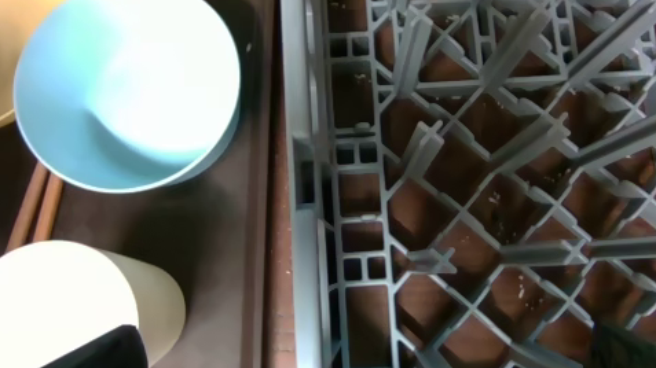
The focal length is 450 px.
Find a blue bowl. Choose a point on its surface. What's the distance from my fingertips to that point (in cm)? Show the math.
Where the fingertips would meet: pixel (355, 363), depth ≈ 9.5 cm
Blue bowl: pixel (129, 72), depth ≈ 27.2 cm
Ahead = object depth − fingertip depth = 27.2 − 9.5 = 17.7 cm
Right of the fingertips ≈ -13.9 cm
Down from the fingertips ≈ -11.3 cm
Distance = √(ahead² + right² + down²) = √(17.7² + (-13.9)² + (-11.3)²) = 25.2 cm
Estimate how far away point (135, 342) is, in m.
0.09
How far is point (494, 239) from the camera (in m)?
0.26
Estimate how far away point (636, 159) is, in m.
0.27
